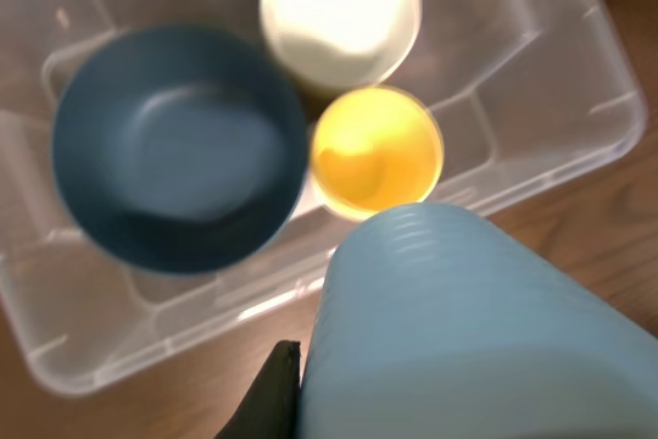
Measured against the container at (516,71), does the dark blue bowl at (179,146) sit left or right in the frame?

Left.

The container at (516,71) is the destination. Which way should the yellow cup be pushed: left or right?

Right.

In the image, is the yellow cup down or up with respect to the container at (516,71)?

Down.

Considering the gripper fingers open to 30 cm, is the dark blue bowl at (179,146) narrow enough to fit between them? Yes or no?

Yes.

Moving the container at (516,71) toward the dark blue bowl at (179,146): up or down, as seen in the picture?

Down.

